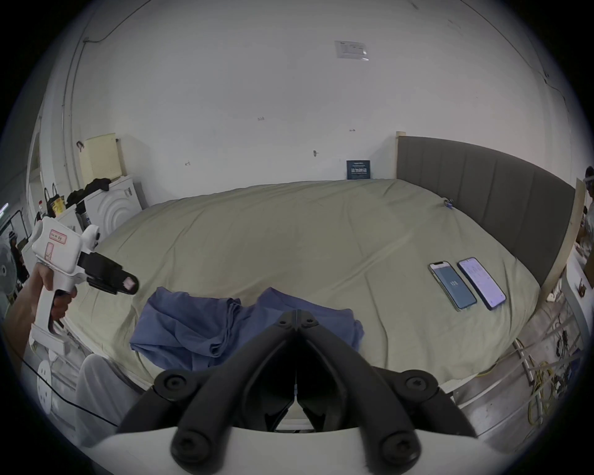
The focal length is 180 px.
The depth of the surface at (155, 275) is 403 mm.
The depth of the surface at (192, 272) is 408 mm.
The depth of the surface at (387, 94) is 856 mm.
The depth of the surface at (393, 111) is 919 mm.
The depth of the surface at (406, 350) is 205 mm.
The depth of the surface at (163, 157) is 1093 mm.
